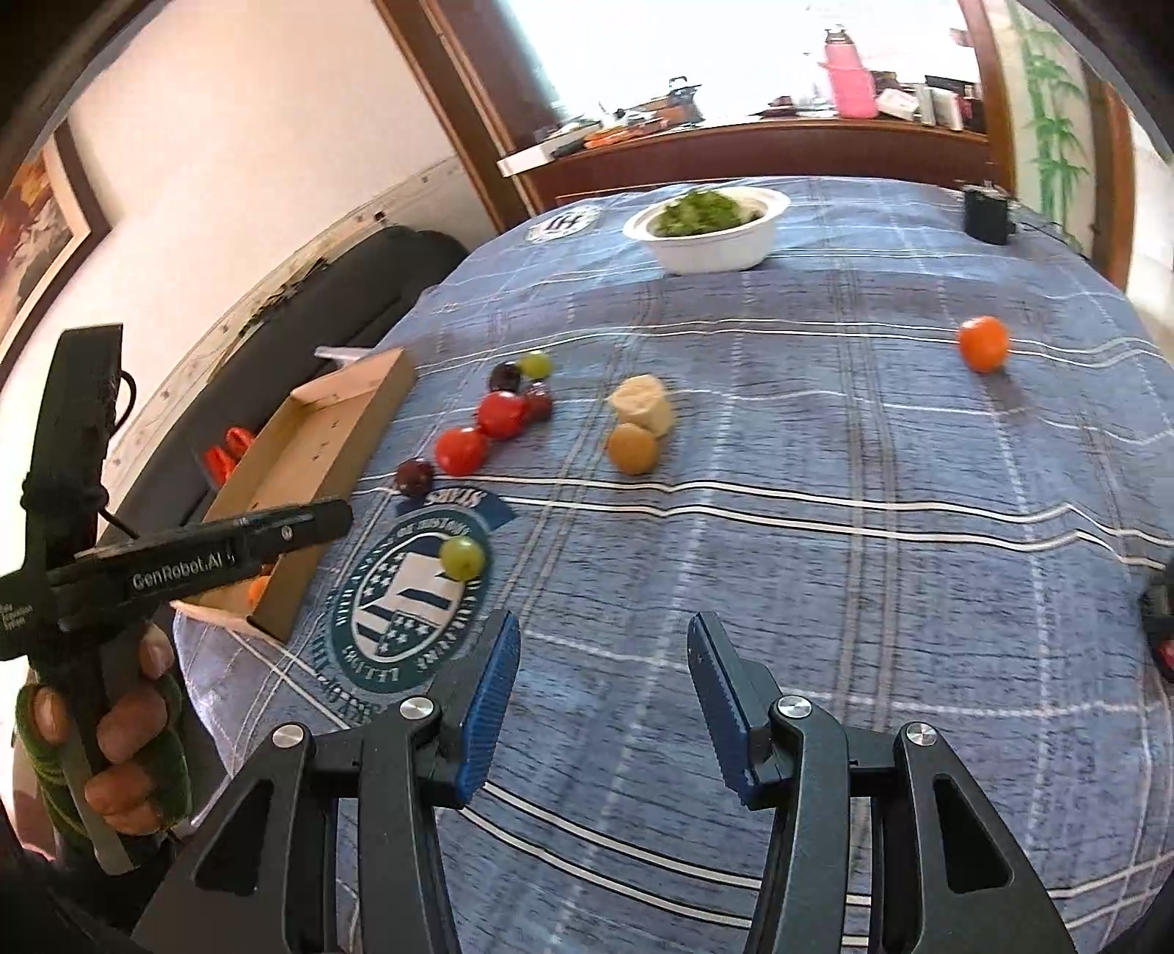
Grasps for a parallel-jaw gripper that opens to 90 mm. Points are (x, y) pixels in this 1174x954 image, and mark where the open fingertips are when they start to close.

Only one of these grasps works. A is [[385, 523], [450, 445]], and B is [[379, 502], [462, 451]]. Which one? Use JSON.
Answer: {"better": "A", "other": "blocked"}

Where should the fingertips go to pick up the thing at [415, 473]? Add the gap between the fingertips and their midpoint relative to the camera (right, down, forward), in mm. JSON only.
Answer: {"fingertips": [[391, 518], [445, 450]], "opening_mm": 62, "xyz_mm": [-124, -15, 293]}

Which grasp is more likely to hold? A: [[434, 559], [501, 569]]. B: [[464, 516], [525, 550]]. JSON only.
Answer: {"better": "A", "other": "misses"}

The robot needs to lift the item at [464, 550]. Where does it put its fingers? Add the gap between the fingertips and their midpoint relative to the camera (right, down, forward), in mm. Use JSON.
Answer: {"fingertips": [[439, 592], [495, 534]], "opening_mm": 44, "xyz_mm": [-70, 31, 230]}

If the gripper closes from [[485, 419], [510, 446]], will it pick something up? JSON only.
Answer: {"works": true}

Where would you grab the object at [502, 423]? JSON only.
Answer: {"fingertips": [[467, 424], [495, 476]]}

